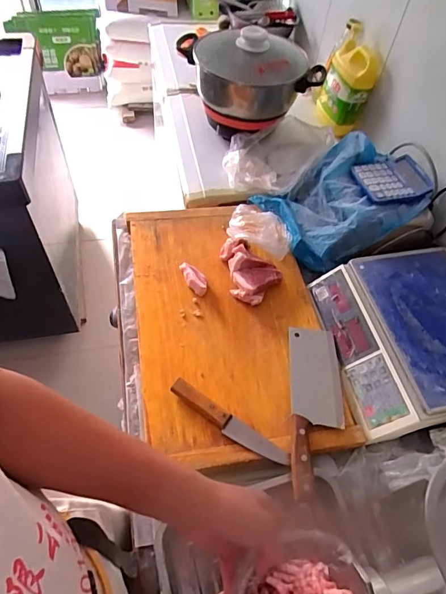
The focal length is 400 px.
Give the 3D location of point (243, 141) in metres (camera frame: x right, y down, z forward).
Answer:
(0.056, -0.431, 1.121)

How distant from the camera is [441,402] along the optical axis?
0.660 meters

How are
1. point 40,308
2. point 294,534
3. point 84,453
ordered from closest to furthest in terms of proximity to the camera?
point 84,453 < point 294,534 < point 40,308

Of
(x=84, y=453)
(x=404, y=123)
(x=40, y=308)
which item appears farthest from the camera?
(x=40, y=308)

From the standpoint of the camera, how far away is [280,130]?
1.160 metres

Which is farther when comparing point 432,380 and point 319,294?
point 319,294

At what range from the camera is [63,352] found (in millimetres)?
1798

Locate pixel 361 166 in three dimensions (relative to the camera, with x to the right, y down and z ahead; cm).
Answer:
(31.7, -29.7, 92.2)

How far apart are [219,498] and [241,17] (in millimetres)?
1778

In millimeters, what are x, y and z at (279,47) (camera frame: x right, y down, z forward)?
(153, -674, 1091)

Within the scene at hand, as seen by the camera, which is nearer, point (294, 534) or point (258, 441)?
point (294, 534)

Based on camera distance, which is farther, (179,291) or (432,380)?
(179,291)

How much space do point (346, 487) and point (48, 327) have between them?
3.902ft

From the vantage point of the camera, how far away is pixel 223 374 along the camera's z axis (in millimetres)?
745

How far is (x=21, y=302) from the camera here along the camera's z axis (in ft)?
4.350

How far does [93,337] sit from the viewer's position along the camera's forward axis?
6.007ft

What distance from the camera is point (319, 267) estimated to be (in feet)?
3.032

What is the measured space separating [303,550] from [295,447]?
0.193 metres

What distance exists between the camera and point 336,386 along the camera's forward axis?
0.725 meters

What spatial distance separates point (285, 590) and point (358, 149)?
2.840 ft

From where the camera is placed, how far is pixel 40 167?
160.4 cm

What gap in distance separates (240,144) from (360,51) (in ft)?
1.396

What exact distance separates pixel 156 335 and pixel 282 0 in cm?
161.7
